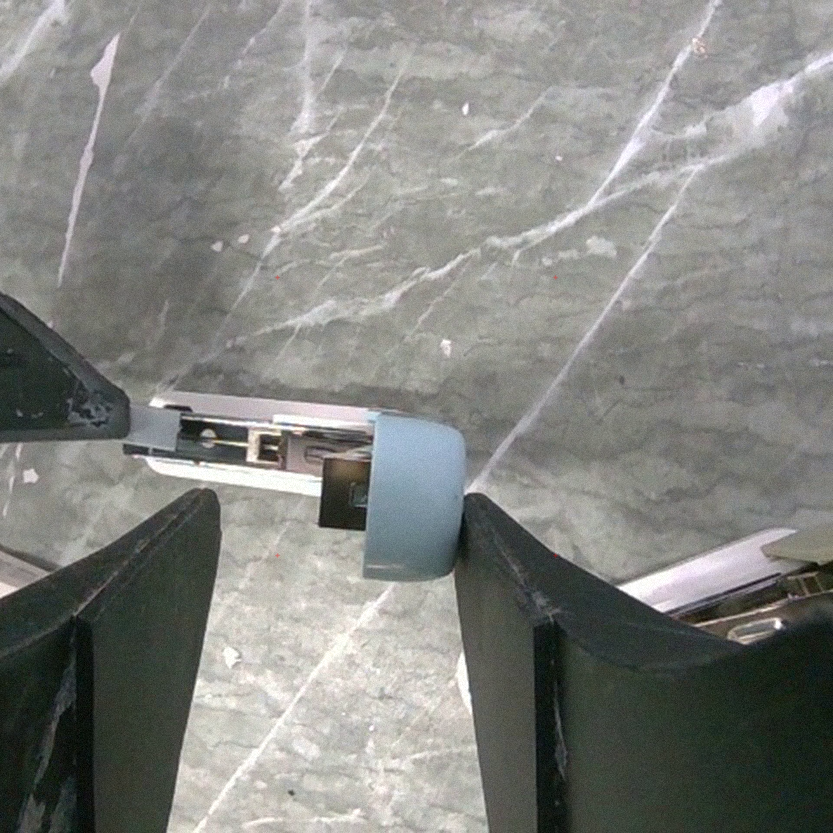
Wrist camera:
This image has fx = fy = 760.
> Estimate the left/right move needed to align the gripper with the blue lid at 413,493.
Estimate: 1.4 centimetres to the right.
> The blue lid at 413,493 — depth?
Close to 12.2 centimetres.
